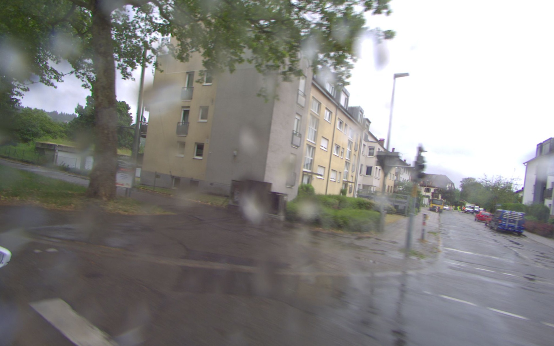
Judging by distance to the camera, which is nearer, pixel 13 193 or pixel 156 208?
pixel 13 193

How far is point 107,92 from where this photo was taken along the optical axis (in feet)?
26.9

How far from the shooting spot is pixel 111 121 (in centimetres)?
822

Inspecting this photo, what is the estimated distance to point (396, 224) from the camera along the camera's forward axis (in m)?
17.7

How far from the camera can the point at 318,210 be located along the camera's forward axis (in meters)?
11.6

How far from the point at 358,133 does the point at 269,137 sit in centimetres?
2383

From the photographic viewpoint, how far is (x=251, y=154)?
17588 mm

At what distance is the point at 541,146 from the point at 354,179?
30830 millimetres

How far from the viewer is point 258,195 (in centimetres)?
1187

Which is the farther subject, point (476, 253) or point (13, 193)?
point (476, 253)

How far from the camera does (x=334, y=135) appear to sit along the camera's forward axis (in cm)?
2988

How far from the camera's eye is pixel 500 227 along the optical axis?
81.7ft

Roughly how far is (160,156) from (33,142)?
2541 cm

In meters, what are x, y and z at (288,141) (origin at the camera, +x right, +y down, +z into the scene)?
(0.72, -2.54, 19.01)

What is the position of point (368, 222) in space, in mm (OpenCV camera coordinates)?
(3769, 1680, 11972)

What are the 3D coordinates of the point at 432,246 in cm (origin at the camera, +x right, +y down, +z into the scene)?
(591, 243, 1090)

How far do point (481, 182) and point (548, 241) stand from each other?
165ft

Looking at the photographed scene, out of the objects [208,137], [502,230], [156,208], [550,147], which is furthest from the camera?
[550,147]

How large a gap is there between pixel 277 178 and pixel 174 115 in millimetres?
11031

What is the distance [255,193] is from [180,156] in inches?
502

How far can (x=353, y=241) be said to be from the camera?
9619 mm

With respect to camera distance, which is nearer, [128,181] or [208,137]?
[128,181]

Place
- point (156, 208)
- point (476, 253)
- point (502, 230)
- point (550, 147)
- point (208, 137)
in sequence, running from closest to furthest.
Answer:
point (156, 208) → point (476, 253) → point (208, 137) → point (502, 230) → point (550, 147)
